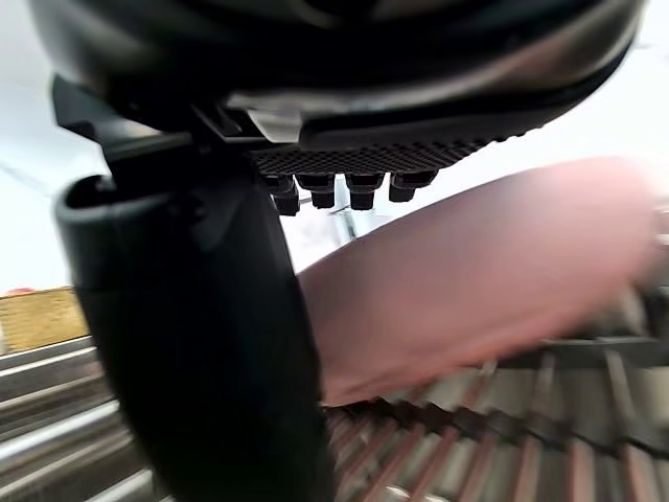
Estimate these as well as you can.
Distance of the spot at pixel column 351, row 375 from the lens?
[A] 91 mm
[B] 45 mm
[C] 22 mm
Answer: A
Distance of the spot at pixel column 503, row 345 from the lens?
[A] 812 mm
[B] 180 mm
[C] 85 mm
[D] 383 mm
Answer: C
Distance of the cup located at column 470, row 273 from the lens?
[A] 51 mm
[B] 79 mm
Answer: B
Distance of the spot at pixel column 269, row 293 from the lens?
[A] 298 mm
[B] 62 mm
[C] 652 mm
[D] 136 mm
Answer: B
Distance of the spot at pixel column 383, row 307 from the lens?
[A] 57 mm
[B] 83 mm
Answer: B
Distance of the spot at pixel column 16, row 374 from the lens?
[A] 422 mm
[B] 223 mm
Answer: A
